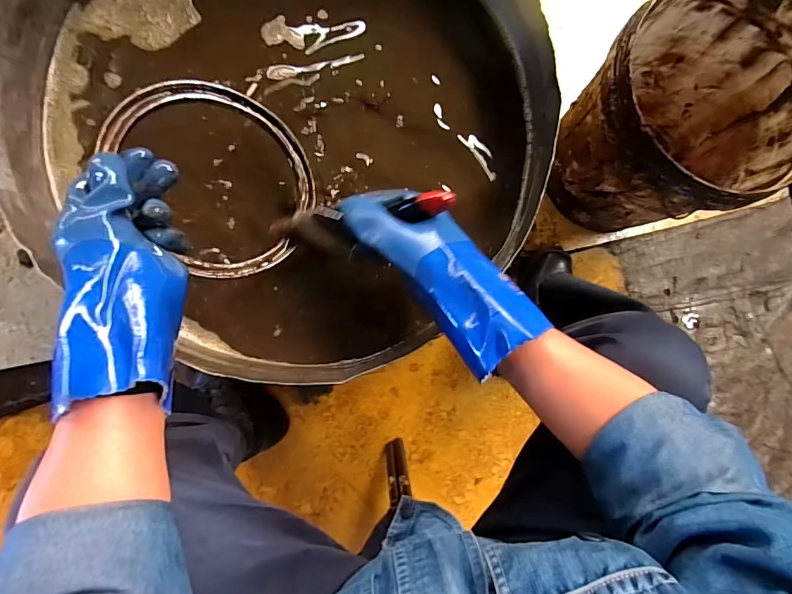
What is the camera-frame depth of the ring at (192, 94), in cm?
39.1
